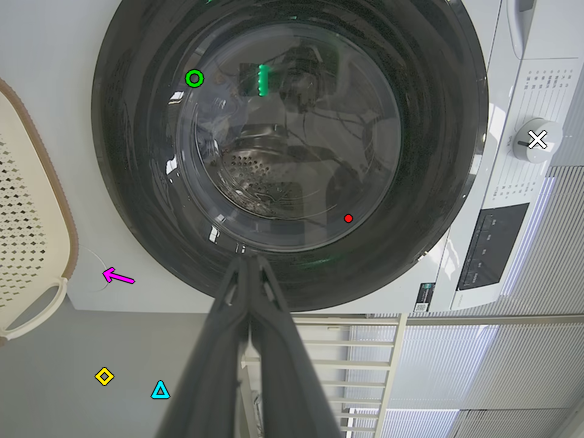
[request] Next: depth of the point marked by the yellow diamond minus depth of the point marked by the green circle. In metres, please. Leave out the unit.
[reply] 0.285
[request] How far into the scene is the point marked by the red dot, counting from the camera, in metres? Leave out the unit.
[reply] 0.411
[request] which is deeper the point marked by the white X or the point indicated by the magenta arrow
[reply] point indicated by the magenta arrow
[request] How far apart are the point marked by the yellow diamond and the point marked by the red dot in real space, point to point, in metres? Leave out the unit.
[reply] 0.651
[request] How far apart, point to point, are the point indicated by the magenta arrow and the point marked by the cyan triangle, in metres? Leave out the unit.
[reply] 0.617
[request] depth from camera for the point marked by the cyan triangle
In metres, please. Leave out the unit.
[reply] 0.892
